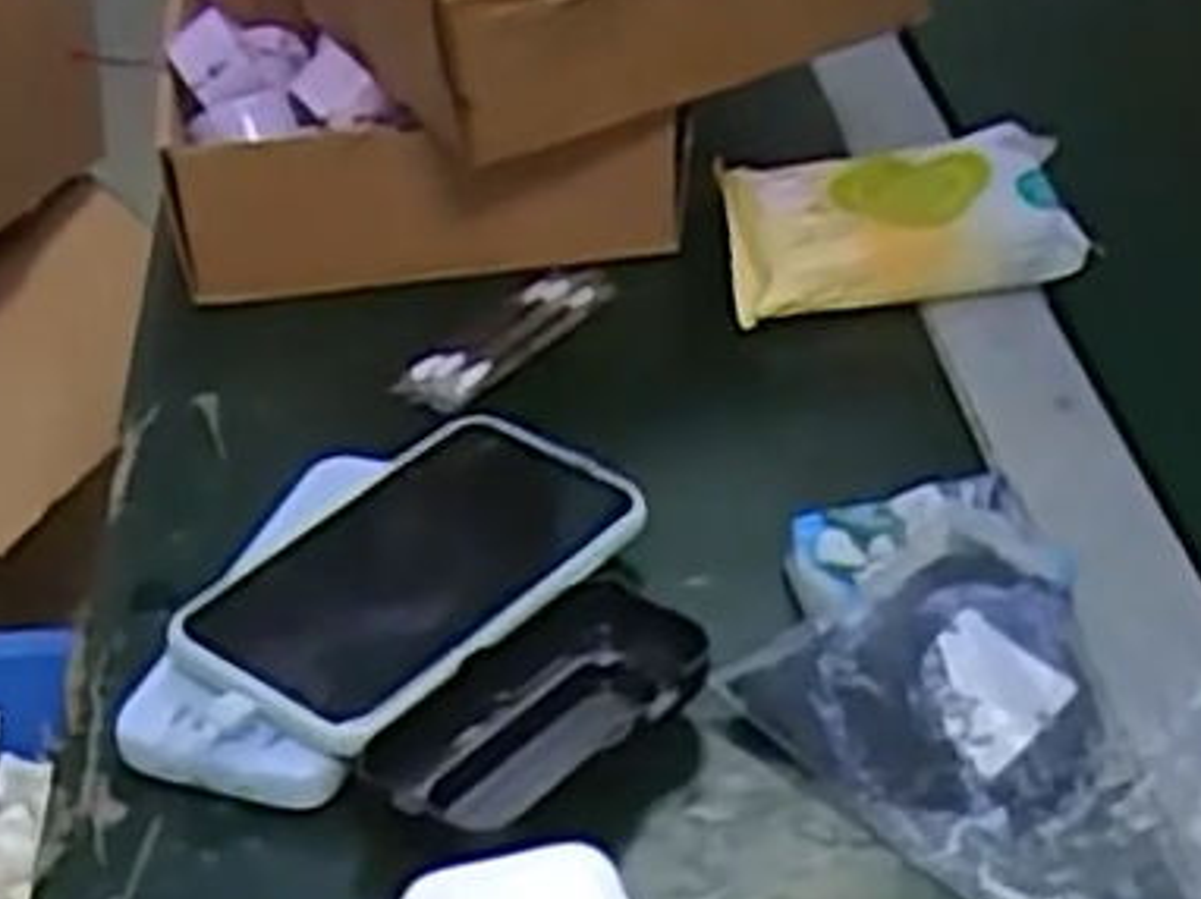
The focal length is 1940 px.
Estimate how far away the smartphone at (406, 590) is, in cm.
60.2
